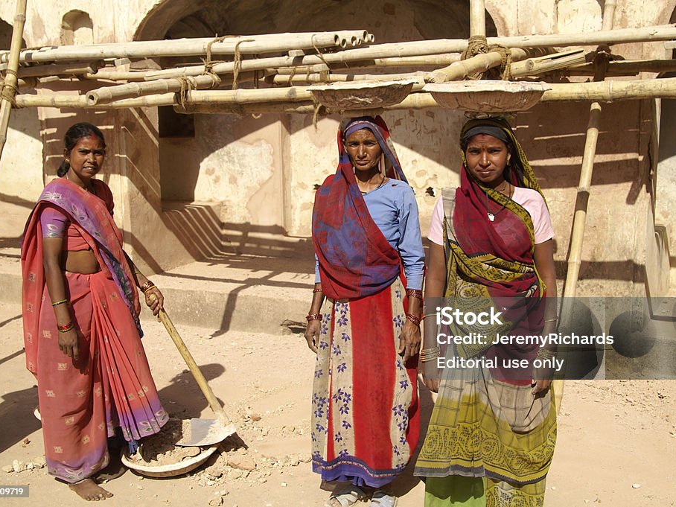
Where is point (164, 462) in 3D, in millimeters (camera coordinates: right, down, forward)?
(-966, 1168, 3989)

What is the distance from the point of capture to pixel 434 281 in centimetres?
293

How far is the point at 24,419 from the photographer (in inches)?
190

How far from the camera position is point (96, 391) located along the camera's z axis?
12.5ft

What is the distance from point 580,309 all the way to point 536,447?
3126 millimetres

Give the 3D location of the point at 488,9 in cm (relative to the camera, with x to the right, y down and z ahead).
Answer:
(123, -199, 579)

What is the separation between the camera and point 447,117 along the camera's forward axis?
25.5 feet

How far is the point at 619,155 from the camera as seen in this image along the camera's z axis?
5509 millimetres

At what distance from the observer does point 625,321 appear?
221 inches

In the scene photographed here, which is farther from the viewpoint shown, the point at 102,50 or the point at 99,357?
the point at 102,50

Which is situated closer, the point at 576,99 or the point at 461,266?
the point at 461,266

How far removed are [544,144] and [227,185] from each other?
428 cm

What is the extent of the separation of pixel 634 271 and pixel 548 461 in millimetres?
3171

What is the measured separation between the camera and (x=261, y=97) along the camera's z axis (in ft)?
15.6

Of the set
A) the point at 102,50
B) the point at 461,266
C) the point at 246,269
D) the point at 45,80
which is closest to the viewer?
the point at 461,266

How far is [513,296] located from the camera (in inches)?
110

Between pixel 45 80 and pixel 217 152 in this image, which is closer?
pixel 45 80

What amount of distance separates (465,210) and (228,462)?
2.18m

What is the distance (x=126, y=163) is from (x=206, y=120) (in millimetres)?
1914

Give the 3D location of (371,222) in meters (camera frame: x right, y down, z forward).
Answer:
(0.16, -0.15, 3.34)

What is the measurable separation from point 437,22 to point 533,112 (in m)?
2.60

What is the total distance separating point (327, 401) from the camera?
3.56m

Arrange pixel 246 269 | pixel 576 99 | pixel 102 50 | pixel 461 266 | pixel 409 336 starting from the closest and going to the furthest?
pixel 461 266, pixel 409 336, pixel 576 99, pixel 102 50, pixel 246 269
